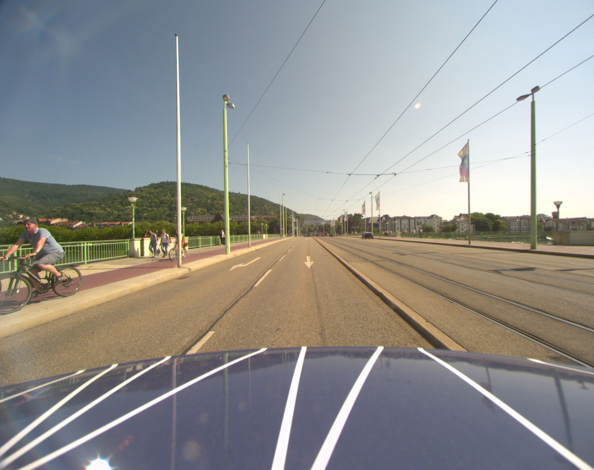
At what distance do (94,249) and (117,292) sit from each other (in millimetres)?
6713

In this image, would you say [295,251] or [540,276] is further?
[295,251]

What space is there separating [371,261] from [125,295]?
9.65 meters

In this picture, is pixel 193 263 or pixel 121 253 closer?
pixel 193 263

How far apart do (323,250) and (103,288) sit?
1423cm

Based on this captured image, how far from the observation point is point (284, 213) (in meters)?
54.2

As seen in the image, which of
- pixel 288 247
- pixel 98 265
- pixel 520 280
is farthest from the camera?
pixel 288 247

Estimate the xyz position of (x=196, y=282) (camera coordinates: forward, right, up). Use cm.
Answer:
(843, -363, -172)

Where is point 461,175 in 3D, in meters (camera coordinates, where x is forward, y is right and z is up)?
(20.38, 15.28, 5.49)

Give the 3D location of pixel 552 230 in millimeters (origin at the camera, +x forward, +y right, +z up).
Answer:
(17552, 20690, 351)

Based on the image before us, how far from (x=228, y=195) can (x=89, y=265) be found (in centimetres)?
809

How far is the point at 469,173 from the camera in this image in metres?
20.6

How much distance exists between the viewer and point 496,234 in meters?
23.1

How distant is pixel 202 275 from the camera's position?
9.64 meters

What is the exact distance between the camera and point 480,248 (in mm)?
18482

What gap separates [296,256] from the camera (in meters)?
15.5

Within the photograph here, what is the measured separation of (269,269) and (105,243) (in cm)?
847

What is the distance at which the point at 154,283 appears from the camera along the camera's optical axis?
7531 mm

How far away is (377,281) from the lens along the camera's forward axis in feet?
22.6

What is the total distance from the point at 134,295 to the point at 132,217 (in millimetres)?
8894

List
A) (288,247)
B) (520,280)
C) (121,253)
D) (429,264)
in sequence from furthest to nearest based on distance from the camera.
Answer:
(288,247) → (121,253) → (429,264) → (520,280)

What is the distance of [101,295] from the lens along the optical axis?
6068mm

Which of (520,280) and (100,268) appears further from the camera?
(100,268)
